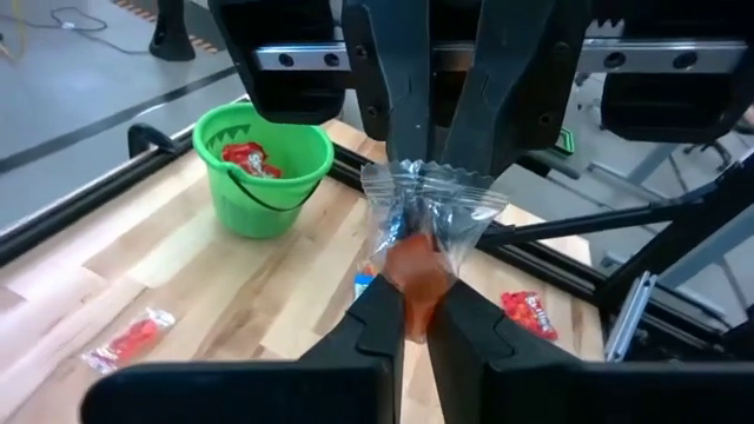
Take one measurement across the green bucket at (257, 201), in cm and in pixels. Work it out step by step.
True size ≈ 13.6 cm
Edges: (197, 151), (312, 192)
Size in pixels = √((312 − 197)² + (192 − 151)²) = 122 px
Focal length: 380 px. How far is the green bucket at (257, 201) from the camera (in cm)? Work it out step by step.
Depth = focal length × true size / size in pixels = 380 × 13.6 / 122 = 42.4 cm
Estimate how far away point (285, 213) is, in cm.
48.4
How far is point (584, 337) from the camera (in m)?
0.587
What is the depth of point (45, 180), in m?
1.484
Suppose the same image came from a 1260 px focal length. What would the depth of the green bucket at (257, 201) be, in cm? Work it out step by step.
Depth = focal length × true size / size in pixels = 1260 × 13.6 / 122 = 140.5 cm
